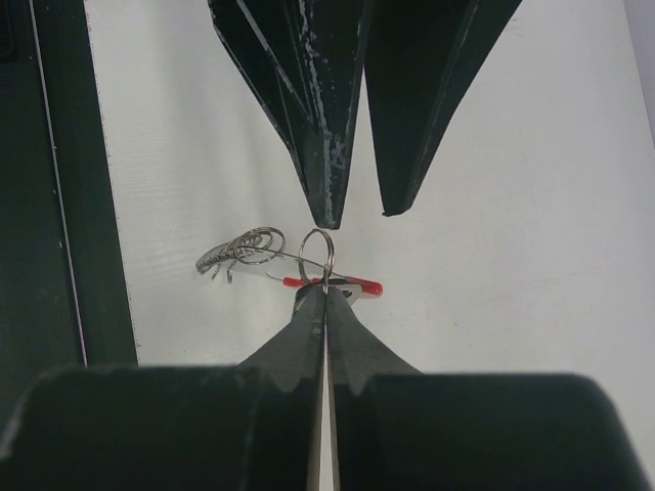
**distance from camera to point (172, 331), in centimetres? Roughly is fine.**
around 32cm

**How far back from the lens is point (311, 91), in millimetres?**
around 98mm

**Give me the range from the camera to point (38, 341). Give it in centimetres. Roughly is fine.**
around 28cm

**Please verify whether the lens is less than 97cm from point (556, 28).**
yes

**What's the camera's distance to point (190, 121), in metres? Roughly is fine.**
around 0.34m

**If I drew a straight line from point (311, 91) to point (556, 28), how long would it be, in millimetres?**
around 579mm

